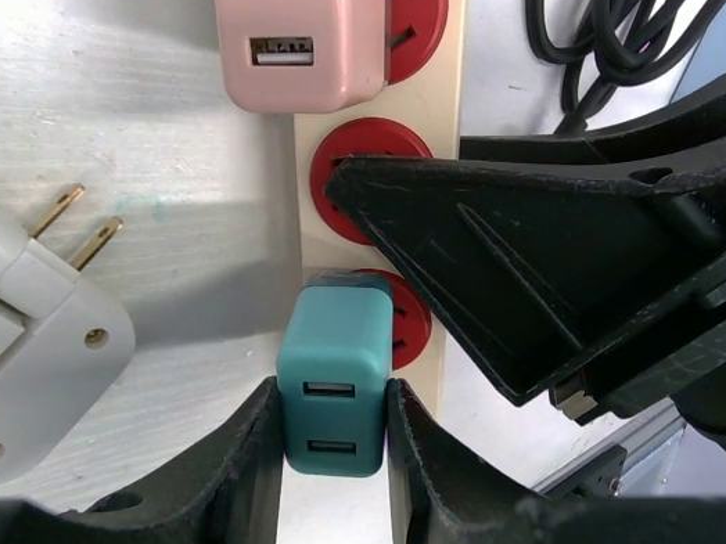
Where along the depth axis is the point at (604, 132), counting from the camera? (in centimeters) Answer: approximately 17.9 cm
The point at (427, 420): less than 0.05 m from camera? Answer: no
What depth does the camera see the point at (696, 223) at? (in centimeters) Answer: approximately 12.1 cm
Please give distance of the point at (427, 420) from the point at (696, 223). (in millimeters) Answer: approximately 76 mm
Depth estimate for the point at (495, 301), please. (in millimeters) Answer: approximately 144 mm
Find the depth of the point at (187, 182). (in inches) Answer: approximately 6.2 in
